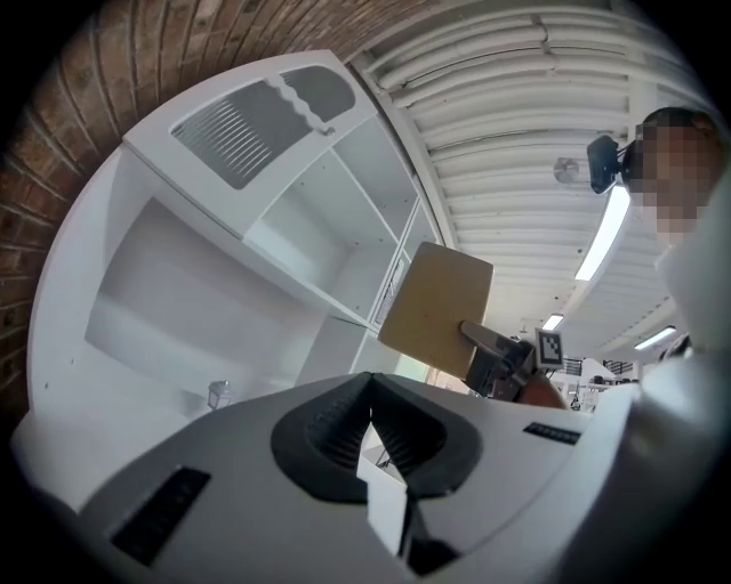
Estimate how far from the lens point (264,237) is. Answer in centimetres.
Roughly 49.5 cm
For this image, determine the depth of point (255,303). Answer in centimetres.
Roughly 54.8 cm
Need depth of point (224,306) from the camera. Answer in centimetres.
Roughly 46.8 cm
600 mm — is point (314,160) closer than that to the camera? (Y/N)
Y
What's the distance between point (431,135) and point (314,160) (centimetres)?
Roughly 150.1 cm
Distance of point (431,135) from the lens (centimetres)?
Roughly 114.1 cm
